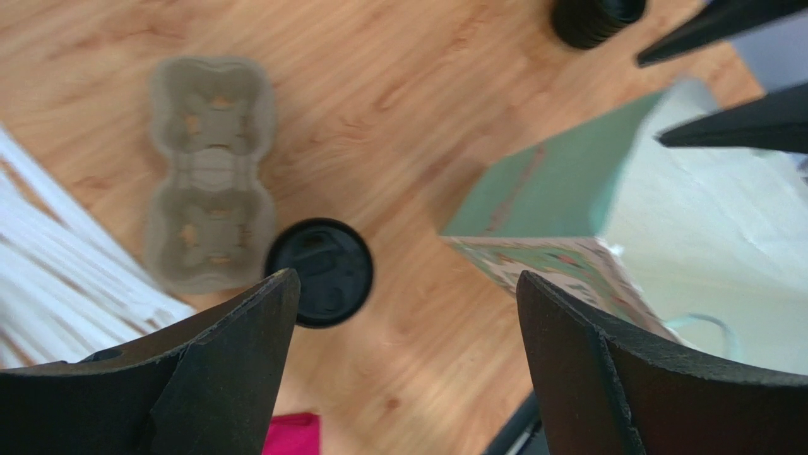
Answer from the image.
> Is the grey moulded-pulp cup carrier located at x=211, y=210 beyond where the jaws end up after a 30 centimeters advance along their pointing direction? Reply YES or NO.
NO
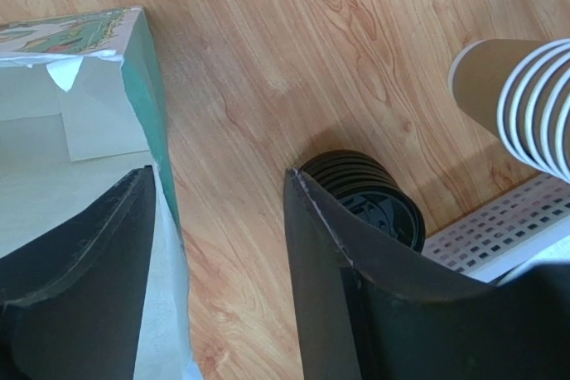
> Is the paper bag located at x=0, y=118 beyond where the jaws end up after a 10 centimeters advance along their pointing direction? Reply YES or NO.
YES
